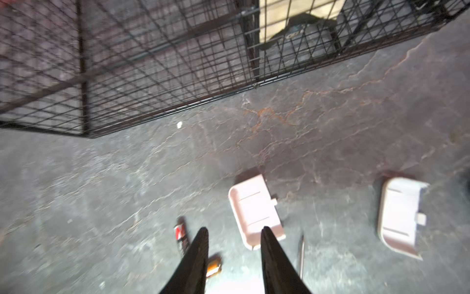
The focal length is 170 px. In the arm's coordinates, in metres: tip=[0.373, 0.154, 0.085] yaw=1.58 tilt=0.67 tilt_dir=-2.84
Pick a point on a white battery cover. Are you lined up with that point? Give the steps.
White battery cover: pixel (255, 208)
Where the gripper would land if lowered straight down: (246, 211)
Error right in the image: about 0.008 m
Error up in the image: about 0.002 m
Image right, in the arm's axes = (cos(yaw), sin(yaw)) = (cos(1.58), sin(1.58)) = (-0.009, 1.000)
Image up, in the arm's axes = (-sin(yaw), cos(yaw)) = (-1.000, -0.009)
Move = error right * image right + error up * image up = 0.008 * (-0.009, 1.000) + 0.002 * (-1.000, -0.009) = (-0.002, 0.008) m
Target = tip + move = (0.373, 0.154) + (-0.002, 0.008) = (0.371, 0.162) m
Length of the move = sqrt((-0.002)^2 + 0.008^2) = 0.008 m
Lined up (within 0.02 m)? 0.008 < 0.02, so yes
